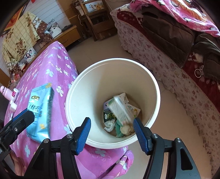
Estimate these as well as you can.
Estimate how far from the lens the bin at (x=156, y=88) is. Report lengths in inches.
around 7.1 in
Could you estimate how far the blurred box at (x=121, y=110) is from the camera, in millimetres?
around 353 mm
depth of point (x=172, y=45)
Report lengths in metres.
around 0.218 m
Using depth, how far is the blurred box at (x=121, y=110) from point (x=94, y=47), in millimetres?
around 1083 mm
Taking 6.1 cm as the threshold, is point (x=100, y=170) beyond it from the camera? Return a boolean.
true
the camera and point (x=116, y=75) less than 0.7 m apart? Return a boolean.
true
